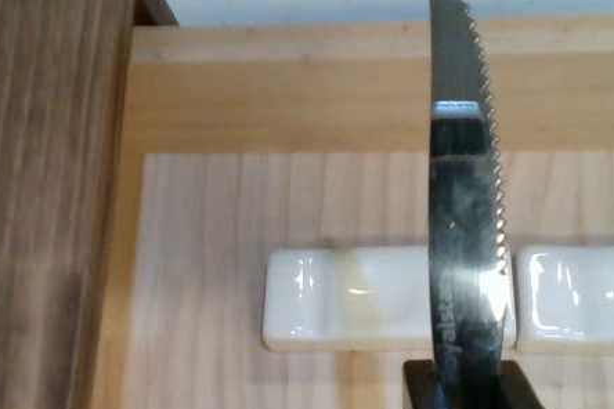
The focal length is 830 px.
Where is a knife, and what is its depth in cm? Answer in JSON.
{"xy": [468, 242], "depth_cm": 16.6}
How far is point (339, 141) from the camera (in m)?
0.385
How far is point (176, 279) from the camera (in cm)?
39.1
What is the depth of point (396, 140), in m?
0.381
